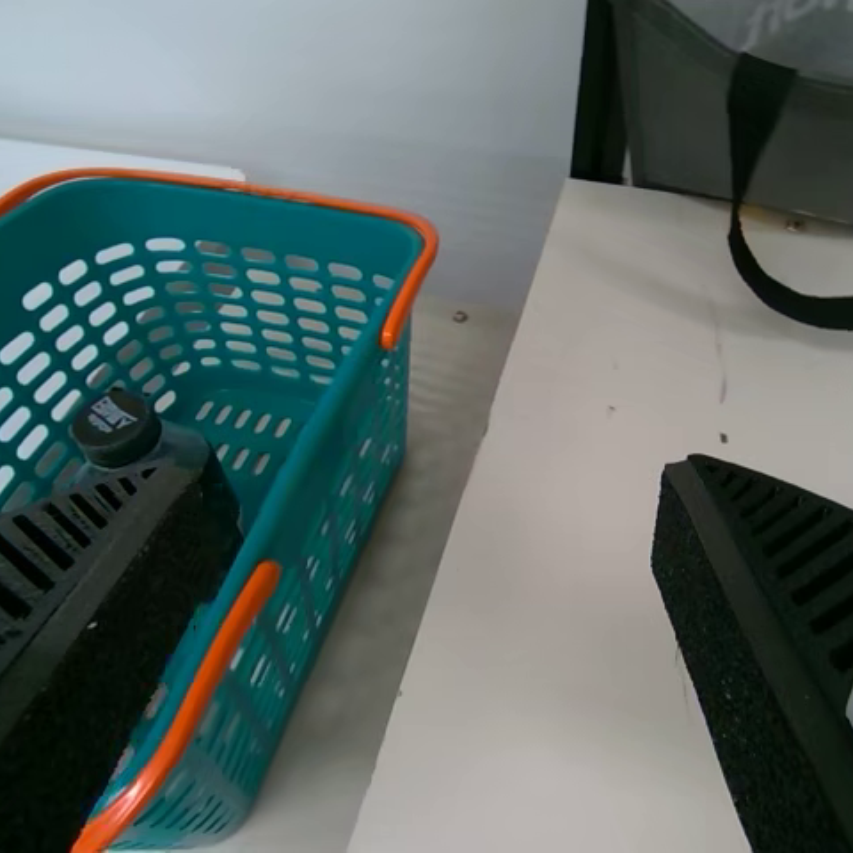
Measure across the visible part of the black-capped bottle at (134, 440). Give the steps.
Real size ≈ 7.5 cm
Endpoints: (69, 431), (214, 452)
Size in the image = sqrt((214 - 69)^2 + (452 - 431)^2) = 147 px
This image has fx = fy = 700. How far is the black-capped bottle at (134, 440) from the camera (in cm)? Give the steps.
Distance = focal length * real size / size in the image = 700 * 7.5 / 147 = 35.7 cm
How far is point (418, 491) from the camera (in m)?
0.524
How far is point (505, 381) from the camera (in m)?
0.405
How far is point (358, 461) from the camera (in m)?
0.387
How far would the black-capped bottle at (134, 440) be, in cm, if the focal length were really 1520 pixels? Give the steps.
Distance = focal length * real size / size in the image = 1520 * 7.5 / 147 = 77.6 cm
